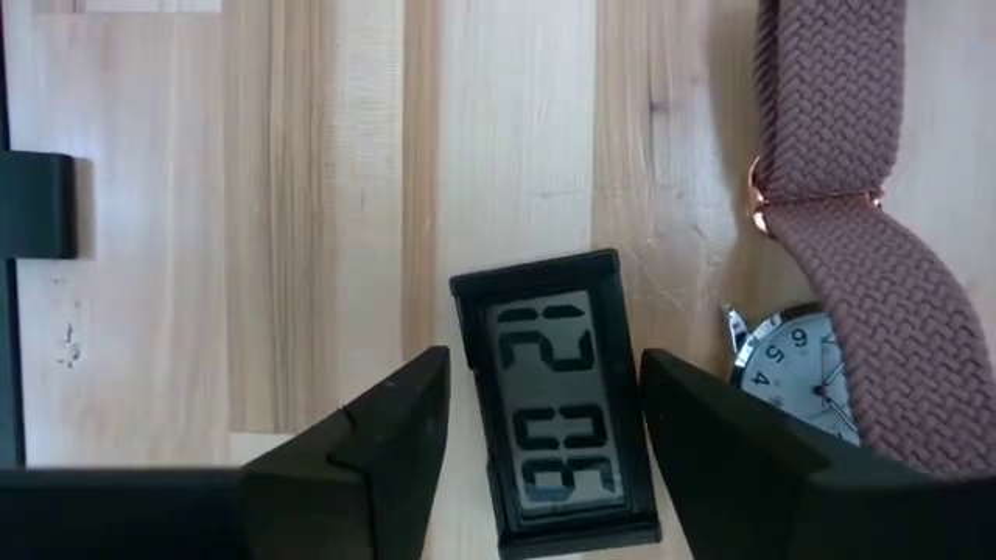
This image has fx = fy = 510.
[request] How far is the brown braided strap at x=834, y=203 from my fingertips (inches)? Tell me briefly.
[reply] The brown braided strap at x=834, y=203 is 2.6 in away.
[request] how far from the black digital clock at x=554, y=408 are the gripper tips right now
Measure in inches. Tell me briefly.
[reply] About 0.3 in from the black digital clock at x=554, y=408.
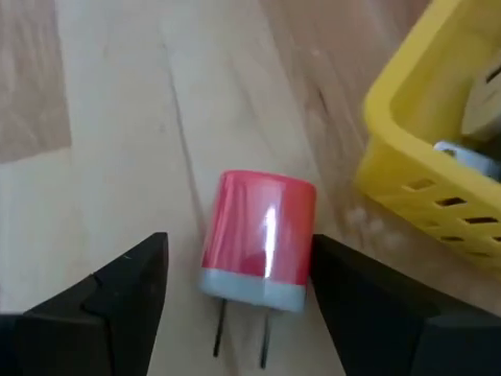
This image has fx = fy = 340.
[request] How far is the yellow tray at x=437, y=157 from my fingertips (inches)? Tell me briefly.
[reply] The yellow tray at x=437, y=157 is 2.4 in away.
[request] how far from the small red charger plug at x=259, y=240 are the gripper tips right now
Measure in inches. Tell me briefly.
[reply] About 0.8 in from the small red charger plug at x=259, y=240.
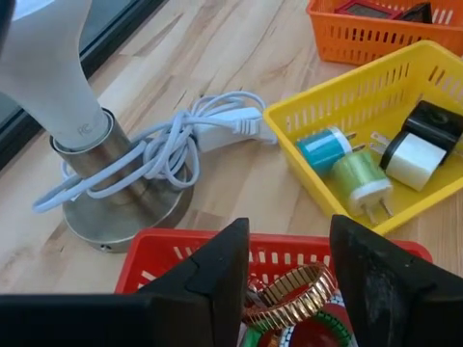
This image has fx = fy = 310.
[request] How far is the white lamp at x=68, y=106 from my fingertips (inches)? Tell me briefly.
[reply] The white lamp at x=68, y=106 is 5.4 in away.
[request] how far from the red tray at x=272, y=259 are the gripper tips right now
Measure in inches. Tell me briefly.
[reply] About 2.6 in from the red tray at x=272, y=259.
